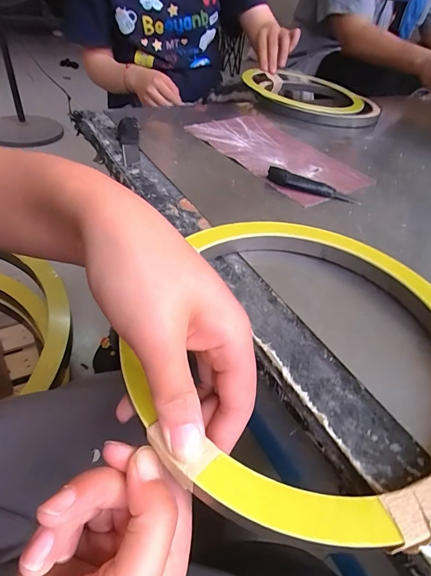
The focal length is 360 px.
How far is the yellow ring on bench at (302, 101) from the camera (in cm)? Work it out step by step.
Endpoints: (241, 81), (380, 116)
Actual size: about 25.4 cm
Size in pixels = sqrt((380 - 241)^2 + (116 - 81)^2) = 143 px
Distance from the camera = focal length * actual size / size in pixels = 360 * 25.4 / 143 = 63.9 cm
